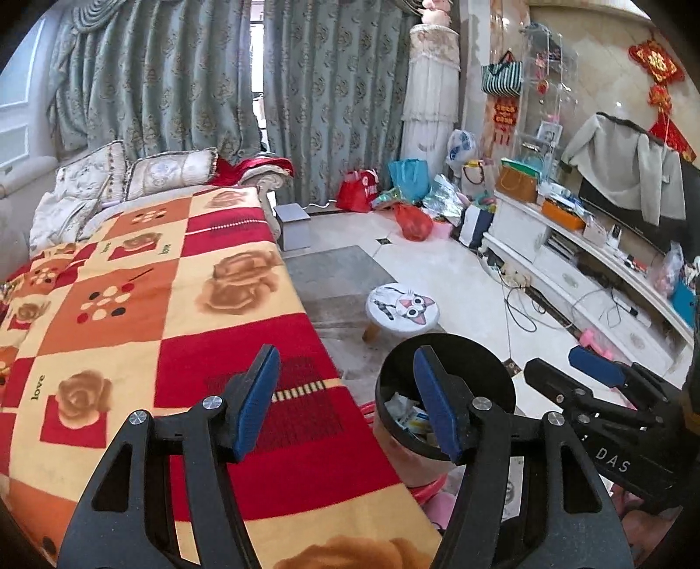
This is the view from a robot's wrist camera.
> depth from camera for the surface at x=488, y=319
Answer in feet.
3.8
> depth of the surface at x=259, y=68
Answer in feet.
4.6
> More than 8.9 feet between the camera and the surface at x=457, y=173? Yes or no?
no
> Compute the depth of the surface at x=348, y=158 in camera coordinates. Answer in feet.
6.9
